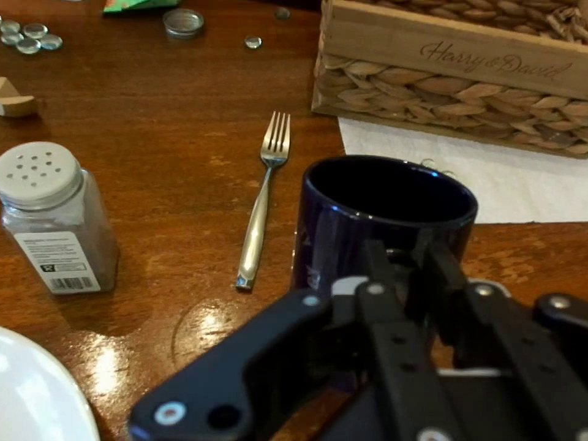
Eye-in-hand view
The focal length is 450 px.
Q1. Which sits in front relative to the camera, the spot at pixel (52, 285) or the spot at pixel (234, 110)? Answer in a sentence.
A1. The spot at pixel (52, 285) and the spot at pixel (234, 110) differ in depth, and the closer of them is the spot at pixel (52, 285).

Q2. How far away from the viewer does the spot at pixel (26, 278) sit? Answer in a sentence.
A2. The distance between the camera and the spot at pixel (26, 278) comes out to 32.4 cm.

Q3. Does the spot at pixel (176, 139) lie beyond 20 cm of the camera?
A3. Yes.

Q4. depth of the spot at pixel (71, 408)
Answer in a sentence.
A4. The image puts the spot at pixel (71, 408) at a depth of 25.3 cm.

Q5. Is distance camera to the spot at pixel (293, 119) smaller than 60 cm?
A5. Yes.

